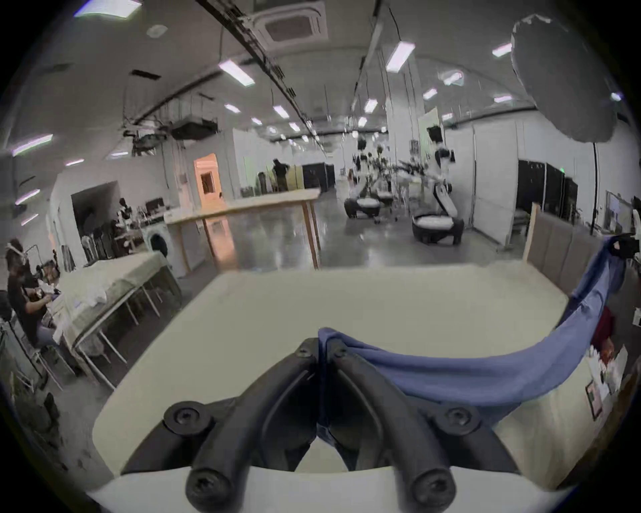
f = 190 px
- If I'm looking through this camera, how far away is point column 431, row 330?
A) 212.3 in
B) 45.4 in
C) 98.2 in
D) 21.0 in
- D
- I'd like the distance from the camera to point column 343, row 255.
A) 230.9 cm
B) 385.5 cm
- A
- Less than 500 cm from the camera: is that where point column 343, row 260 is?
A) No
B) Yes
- B
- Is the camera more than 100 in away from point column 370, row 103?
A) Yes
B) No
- A
